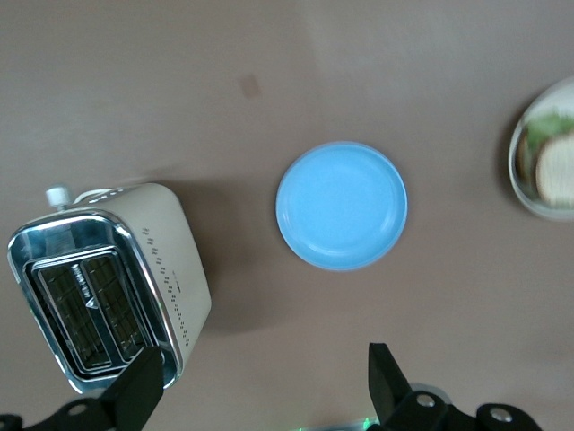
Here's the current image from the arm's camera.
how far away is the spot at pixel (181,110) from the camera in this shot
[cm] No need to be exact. 52 cm
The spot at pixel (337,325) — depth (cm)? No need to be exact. 62 cm
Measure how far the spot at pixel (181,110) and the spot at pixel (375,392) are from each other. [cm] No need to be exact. 48 cm
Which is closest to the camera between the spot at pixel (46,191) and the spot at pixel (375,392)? The spot at pixel (375,392)
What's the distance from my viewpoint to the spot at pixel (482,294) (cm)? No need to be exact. 60 cm
